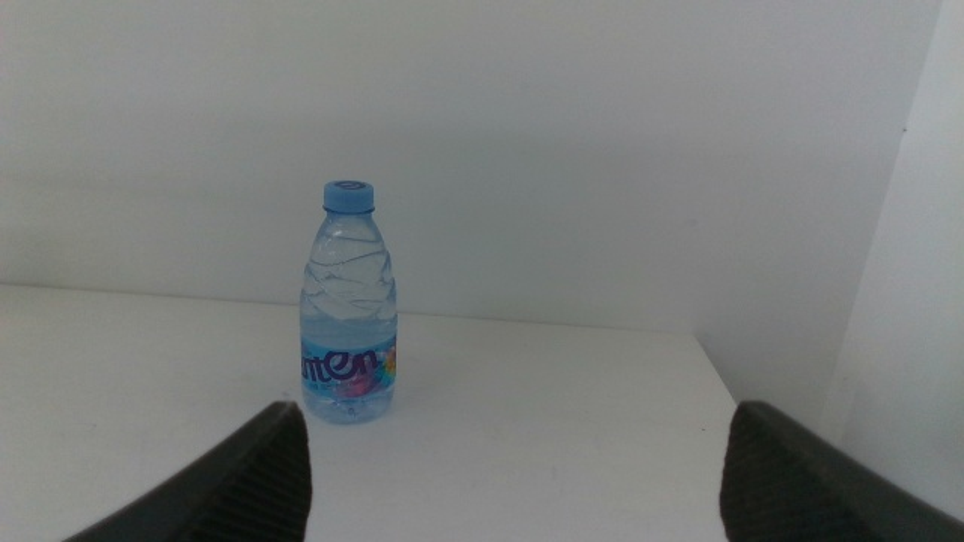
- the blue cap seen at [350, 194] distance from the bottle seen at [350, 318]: 8 centimeters
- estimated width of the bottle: 6 centimeters
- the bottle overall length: 16 centimeters
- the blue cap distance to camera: 43 centimeters
